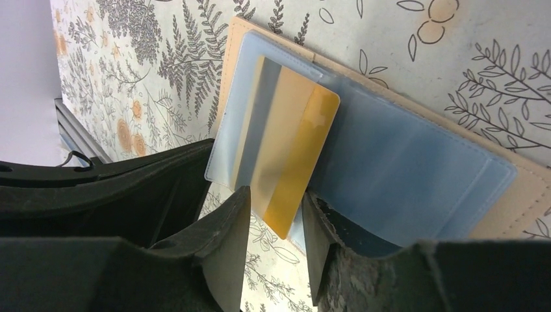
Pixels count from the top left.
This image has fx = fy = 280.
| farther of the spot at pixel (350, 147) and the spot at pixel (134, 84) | The spot at pixel (134, 84). |
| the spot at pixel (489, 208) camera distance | 9.9 cm. |
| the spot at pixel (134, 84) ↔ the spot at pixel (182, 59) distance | 9.5 cm. |
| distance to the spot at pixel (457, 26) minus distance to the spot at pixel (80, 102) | -31.8 cm. |
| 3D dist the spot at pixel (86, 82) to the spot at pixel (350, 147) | 39.4 cm. |
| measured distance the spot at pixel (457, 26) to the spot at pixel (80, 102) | 47.9 cm. |
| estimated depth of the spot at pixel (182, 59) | 21.2 cm. |
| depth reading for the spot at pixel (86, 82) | 37.4 cm. |
